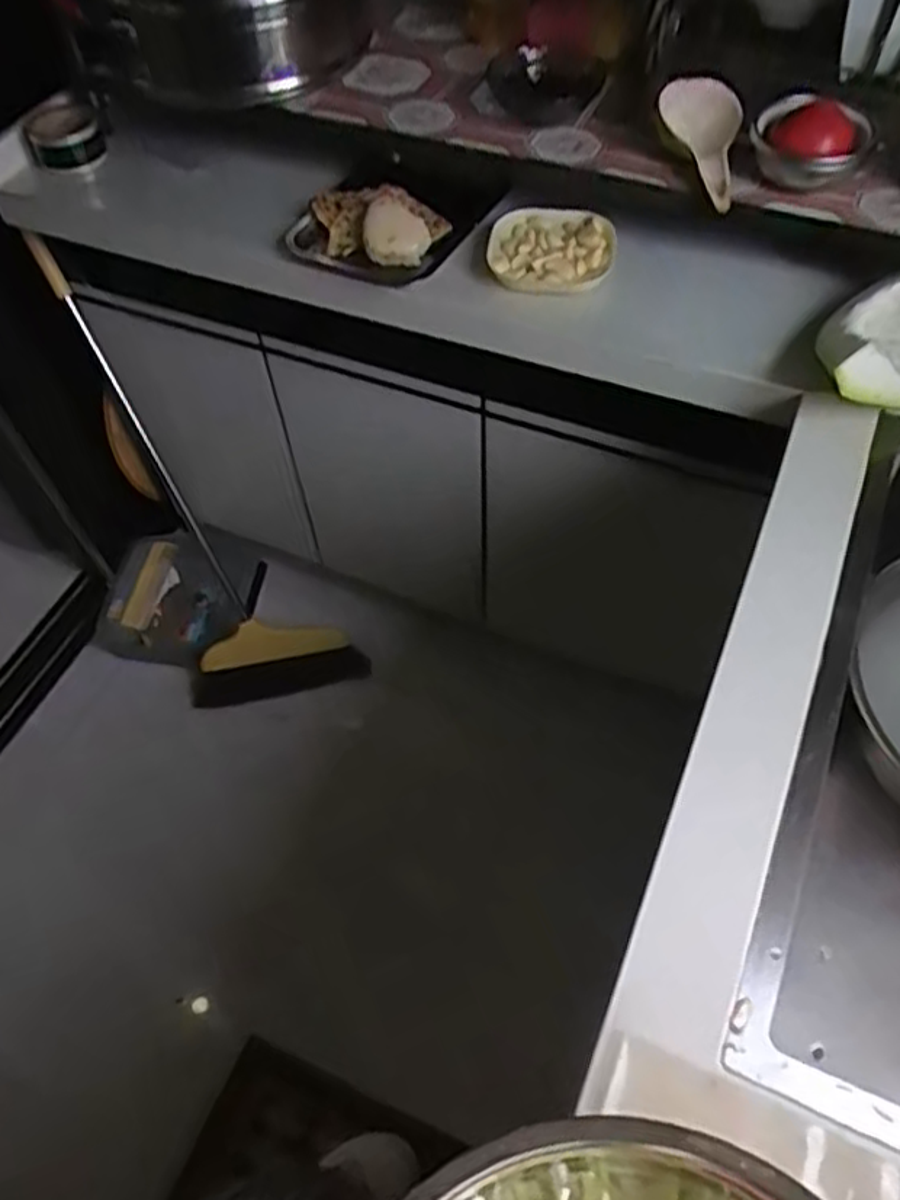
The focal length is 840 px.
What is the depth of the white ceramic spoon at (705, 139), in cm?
88.1
